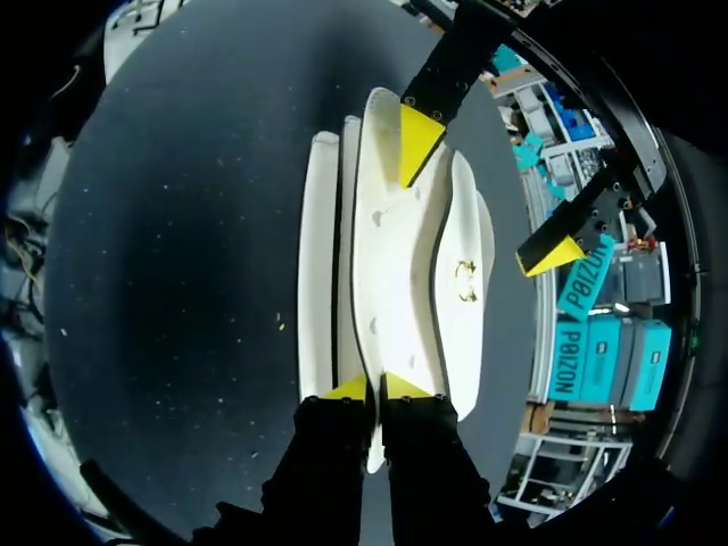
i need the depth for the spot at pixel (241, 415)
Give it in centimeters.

roughly 10.2 centimeters

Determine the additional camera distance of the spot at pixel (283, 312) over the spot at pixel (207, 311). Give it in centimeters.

roughly 2.7 centimeters

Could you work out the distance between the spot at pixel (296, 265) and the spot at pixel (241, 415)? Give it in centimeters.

roughly 9.2 centimeters

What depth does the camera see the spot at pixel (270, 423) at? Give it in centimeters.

roughly 11.2 centimeters

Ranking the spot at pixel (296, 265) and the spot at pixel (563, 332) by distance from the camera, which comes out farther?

the spot at pixel (563, 332)

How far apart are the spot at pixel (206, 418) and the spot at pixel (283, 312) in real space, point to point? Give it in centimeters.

roughly 7.6 centimeters

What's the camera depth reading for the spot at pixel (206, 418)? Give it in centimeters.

roughly 8.8 centimeters

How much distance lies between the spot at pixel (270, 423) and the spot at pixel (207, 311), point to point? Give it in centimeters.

roughly 7.2 centimeters

